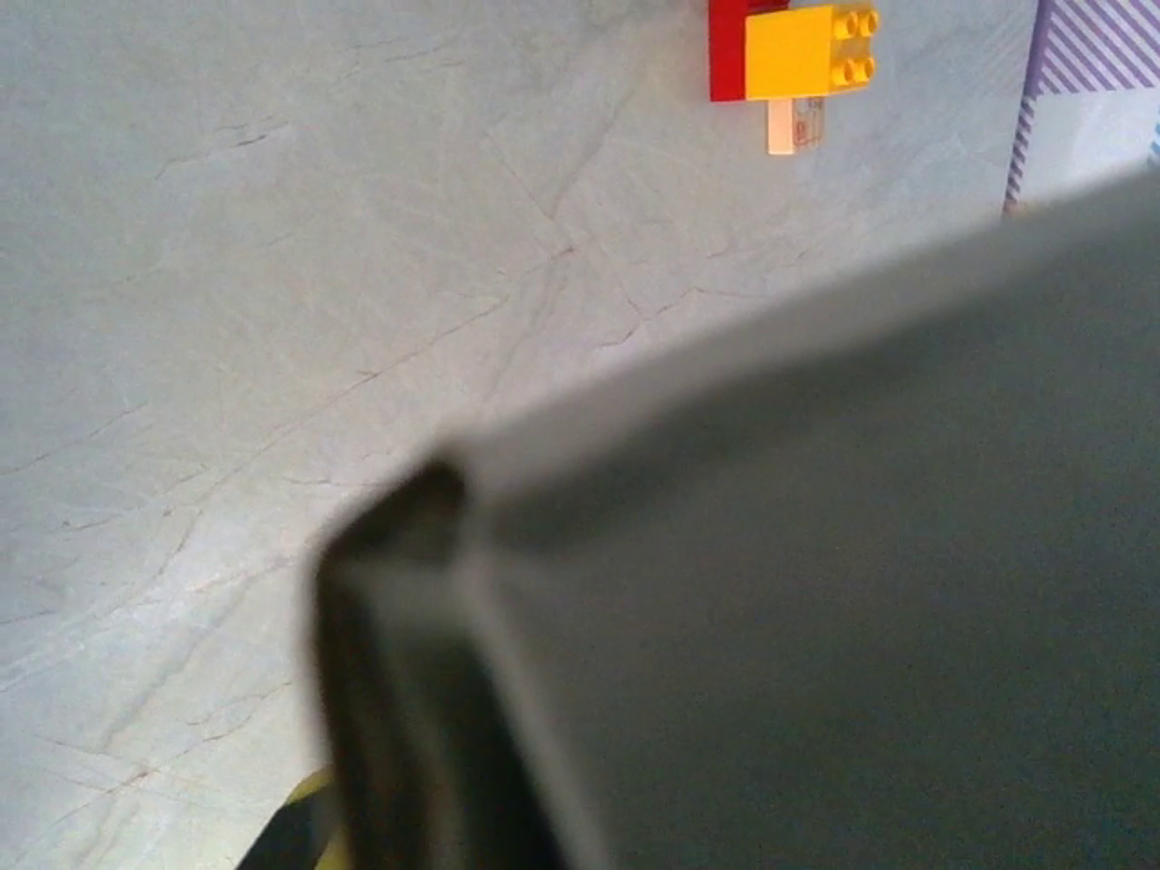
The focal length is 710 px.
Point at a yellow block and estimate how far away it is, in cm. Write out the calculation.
Position in the image: (803, 53)
Opposite edges: (746, 56), (871, 47)
Apparent size = sqrt((871 - 746)^2 + (56 - 47)^2) = 125 px
True size: about 4.9 cm
Depth = focal length * true size / apparent size = 710 * 4.9 / 125 = 27.8 cm
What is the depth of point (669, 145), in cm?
30.8
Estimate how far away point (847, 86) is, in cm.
28.4
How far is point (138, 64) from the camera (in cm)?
17.6
